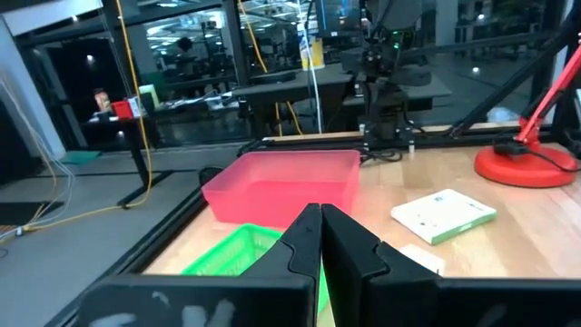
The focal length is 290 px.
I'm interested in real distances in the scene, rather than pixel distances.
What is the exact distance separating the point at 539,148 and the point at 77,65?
458.0 cm

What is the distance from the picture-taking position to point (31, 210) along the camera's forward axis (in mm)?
2780

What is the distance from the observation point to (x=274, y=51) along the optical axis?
10.329 ft

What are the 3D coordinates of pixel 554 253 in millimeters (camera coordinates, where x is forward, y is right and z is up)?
(347, 311, -105)

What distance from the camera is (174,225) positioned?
1.681ft

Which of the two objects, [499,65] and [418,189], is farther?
[499,65]

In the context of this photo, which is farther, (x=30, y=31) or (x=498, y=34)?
(x=30, y=31)

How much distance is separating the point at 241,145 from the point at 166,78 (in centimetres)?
125.1

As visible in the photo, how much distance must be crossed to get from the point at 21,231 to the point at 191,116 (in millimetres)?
1779

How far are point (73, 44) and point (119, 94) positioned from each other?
0.792 m

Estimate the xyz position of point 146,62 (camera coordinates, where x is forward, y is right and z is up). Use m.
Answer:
(3.586, -1.803, 1.278)

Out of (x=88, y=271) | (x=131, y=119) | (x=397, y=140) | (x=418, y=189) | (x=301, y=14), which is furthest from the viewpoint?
(x=131, y=119)

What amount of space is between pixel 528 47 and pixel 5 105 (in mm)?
5760

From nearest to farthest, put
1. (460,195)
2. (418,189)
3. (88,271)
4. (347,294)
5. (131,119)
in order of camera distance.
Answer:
(347,294) < (460,195) < (418,189) < (88,271) < (131,119)

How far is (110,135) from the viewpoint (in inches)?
156.30

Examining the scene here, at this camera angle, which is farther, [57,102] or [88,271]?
[57,102]

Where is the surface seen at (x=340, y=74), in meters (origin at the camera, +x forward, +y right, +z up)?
(1.101, 0.179, 0.342)

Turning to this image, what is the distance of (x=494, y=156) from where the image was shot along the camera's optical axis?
55.5 cm

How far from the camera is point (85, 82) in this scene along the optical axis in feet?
12.077

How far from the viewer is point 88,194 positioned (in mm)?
2946

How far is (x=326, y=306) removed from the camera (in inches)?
12.64

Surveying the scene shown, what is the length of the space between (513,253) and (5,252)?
3014 millimetres

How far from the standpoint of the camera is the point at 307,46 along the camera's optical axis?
1290 millimetres
